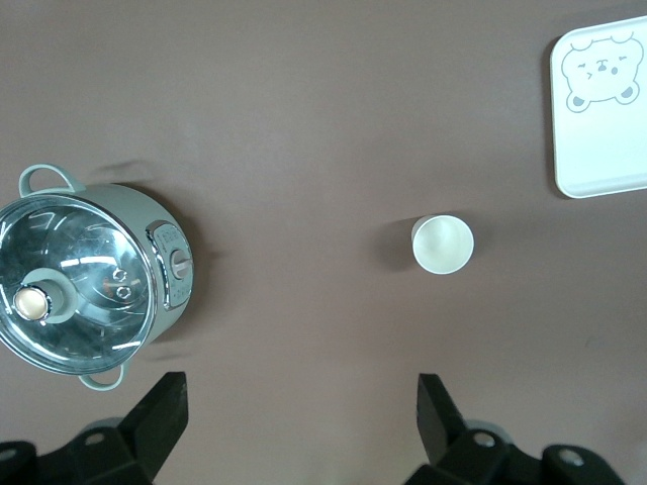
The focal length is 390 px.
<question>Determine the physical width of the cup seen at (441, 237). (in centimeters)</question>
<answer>It measures about 7.6 centimeters.</answer>
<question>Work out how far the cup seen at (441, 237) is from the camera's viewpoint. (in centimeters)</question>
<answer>Looks like 50.4 centimeters.</answer>
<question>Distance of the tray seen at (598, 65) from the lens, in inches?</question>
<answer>About 20.4 inches.</answer>
